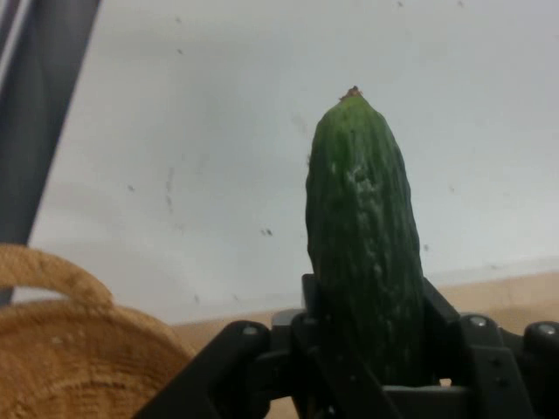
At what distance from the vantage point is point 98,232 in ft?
1.391

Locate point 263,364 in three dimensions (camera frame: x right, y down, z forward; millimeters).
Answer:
(-4, 37, 127)

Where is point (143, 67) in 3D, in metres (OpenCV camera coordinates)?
(-0.120, -0.125, 0.468)

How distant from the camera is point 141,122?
1.482 ft

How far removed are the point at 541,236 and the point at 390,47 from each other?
0.195 m

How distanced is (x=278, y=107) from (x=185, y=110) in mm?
79

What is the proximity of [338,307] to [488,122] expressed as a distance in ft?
1.081

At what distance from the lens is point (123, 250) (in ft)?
1.369

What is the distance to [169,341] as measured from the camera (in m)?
0.302

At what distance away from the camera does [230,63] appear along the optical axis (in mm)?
461

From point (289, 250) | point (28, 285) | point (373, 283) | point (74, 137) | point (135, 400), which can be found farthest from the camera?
point (74, 137)

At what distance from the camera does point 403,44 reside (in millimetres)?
451

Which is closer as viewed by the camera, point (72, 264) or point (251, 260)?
point (72, 264)

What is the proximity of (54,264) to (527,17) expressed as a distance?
1.353 ft

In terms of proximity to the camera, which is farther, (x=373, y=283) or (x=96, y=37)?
(x=96, y=37)

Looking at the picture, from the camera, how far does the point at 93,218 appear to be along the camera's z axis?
1.404 feet

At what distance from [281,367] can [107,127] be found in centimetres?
37.1

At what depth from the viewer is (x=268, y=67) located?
45.6cm

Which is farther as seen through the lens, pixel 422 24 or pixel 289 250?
pixel 422 24

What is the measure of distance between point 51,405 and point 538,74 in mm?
437

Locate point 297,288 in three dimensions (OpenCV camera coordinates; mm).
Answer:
(13, 60, 395)

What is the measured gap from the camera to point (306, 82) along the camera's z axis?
0.449m

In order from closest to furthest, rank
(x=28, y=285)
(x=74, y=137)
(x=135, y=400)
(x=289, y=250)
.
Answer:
(x=28, y=285) → (x=135, y=400) → (x=289, y=250) → (x=74, y=137)
